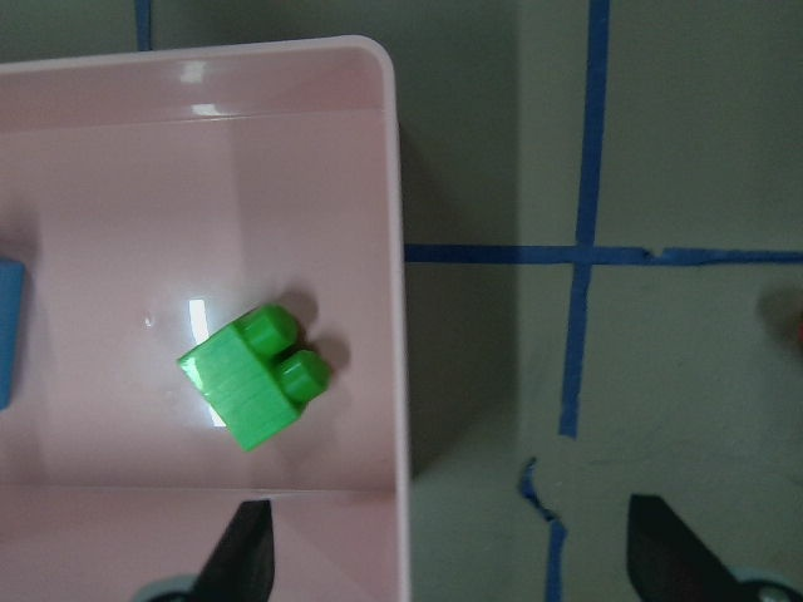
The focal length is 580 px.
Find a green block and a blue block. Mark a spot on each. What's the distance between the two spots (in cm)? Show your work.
Green block: at (257, 385), depth ≈ 30.9 cm
Blue block: at (13, 270), depth ≈ 34.0 cm
Offset in the image plane ≈ 16.4 cm
Depth offset = 34.0 − 30.9 = 3.1 cm
Distance = √(offset in the image plane² + depth offset²) = √(16.4² + 3.1²) = 16.7 cm
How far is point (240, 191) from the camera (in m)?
0.324
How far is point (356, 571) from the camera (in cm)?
28.8
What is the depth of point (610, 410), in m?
0.330
